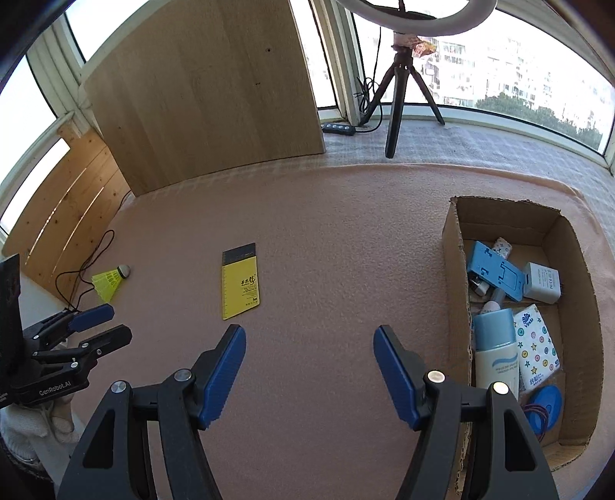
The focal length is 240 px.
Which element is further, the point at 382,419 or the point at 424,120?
the point at 424,120

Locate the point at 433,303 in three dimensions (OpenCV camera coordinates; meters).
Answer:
(0.124, 0.036, 0.212)

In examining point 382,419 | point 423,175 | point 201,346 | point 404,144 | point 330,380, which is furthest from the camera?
point 404,144

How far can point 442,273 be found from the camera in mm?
225

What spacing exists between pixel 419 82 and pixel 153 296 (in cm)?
56.8

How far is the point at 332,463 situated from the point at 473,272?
0.22 meters

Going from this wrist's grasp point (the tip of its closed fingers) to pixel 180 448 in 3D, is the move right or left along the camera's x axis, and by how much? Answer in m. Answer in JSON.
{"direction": "left", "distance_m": 0.034}

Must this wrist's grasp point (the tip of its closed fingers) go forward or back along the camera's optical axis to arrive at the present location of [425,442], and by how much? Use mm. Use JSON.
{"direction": "back", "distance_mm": 84}

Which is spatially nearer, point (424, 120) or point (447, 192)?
point (447, 192)

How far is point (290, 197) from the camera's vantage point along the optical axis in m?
0.34

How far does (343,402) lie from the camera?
7.38 inches

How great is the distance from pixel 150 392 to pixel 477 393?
0.12 metres

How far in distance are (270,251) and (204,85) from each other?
0.33 meters

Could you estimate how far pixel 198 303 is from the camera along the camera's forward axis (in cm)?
28.2

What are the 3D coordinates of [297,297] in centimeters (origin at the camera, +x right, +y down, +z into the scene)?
(-1.2, 3.3, 25.3)

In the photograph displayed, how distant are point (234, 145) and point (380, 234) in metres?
0.33

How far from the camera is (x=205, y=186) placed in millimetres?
430

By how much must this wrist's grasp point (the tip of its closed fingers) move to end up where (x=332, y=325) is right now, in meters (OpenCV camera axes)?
(0.022, 0.021, 0.099)

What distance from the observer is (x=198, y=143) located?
0.40m

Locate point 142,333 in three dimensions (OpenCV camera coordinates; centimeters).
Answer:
(-24.7, 9.8, 28.0)

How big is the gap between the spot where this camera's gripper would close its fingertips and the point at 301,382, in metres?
0.11

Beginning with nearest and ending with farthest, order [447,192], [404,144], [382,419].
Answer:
[382,419] < [447,192] < [404,144]

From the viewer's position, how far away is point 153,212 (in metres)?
0.45

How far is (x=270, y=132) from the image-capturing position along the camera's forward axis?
369 mm

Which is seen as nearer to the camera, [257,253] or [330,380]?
[330,380]

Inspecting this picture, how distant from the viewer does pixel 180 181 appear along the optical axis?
18.85 inches

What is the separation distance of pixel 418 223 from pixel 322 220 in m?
0.12
